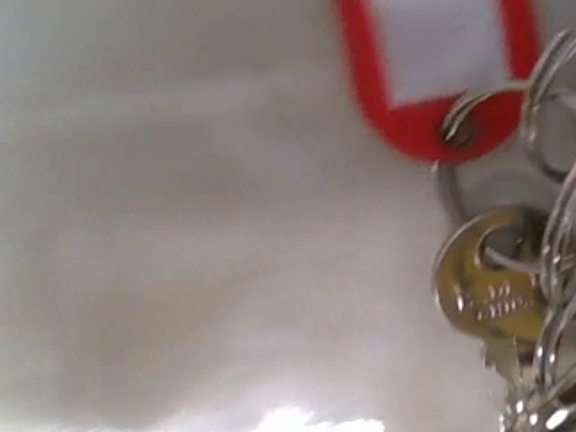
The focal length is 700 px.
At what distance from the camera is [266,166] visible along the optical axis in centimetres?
9.0

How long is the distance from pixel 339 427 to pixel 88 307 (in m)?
0.039

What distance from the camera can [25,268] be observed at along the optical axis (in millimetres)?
100

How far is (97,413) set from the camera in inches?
4.16

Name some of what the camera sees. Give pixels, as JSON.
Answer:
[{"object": "keyring", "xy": [559, 257]}]

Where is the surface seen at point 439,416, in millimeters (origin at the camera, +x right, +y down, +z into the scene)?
(22, 29, 97)

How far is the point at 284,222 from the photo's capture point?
0.092m

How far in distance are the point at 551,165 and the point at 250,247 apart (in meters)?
0.040

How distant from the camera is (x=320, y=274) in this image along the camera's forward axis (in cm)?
9.3

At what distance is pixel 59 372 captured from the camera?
104 mm

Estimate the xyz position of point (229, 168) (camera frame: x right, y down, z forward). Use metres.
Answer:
(-0.007, -0.006, 0.091)

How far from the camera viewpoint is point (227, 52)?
8.7cm

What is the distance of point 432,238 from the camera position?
90mm

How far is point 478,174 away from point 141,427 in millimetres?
61

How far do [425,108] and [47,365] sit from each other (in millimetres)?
65
